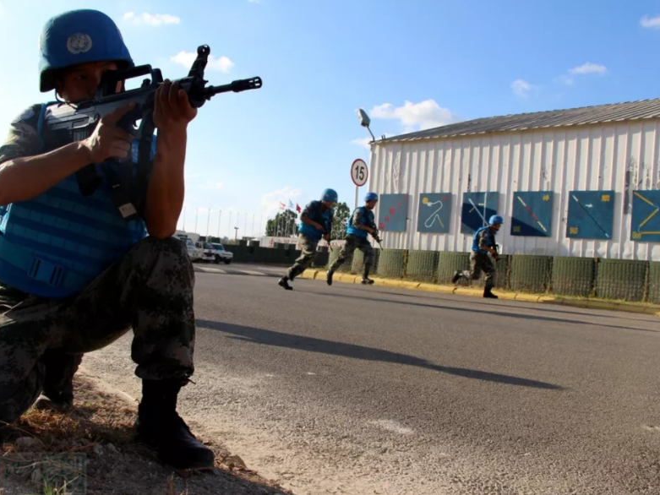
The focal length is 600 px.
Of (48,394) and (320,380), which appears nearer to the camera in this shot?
(48,394)

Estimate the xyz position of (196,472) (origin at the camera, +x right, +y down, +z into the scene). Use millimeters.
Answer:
(-381, 643, 1718)

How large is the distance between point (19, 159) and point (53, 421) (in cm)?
83

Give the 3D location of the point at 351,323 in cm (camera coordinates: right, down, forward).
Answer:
(22, 77, 614)

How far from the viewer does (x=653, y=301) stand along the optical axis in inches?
457

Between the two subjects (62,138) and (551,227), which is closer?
(62,138)

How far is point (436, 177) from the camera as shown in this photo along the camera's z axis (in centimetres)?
1670

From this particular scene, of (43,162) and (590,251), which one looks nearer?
(43,162)

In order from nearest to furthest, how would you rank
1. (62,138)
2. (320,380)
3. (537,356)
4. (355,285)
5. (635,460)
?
(62,138)
(635,460)
(320,380)
(537,356)
(355,285)

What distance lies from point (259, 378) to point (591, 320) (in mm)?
5869

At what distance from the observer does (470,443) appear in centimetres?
255

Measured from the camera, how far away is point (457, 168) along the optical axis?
53.6 ft

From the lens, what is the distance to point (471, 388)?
3.53 m

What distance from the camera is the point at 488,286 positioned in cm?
1219

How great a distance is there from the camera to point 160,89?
5.98 feet

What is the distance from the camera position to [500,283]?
45.5 feet

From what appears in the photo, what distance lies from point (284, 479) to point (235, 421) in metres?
0.71

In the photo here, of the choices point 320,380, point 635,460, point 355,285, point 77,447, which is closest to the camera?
point 77,447

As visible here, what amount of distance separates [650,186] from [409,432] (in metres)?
12.8

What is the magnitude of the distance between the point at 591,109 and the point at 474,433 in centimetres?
1693

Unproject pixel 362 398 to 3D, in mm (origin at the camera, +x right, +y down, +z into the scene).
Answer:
(170, 799, 3204)

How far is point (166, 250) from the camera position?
183cm

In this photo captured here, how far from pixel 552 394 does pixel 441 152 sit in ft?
45.1
